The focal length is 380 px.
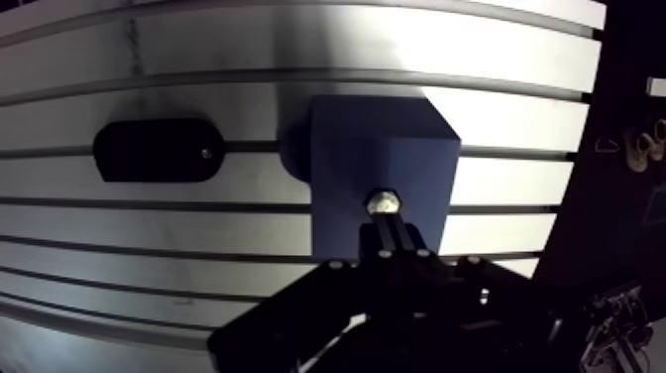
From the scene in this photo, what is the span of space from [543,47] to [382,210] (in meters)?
0.164

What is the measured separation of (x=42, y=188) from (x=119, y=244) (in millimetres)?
91

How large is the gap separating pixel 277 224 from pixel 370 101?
0.395ft

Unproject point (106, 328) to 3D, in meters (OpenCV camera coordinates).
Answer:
(-0.246, 0.161, 0.371)

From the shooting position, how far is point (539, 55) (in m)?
0.215

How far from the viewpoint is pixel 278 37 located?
0.217 m

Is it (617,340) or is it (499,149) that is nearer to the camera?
(499,149)

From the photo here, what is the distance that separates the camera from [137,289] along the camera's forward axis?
0.338m

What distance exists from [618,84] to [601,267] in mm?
1016

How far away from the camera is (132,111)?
0.242m

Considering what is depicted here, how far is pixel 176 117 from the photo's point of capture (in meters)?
0.245

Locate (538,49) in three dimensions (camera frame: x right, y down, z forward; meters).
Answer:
(0.149, -0.096, 0.213)

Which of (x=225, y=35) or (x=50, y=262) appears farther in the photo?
(x=50, y=262)

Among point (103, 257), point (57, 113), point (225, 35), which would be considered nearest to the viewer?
point (225, 35)

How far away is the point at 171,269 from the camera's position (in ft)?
1.043

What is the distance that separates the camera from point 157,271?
0.320 m

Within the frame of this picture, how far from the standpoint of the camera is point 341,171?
0.610 ft
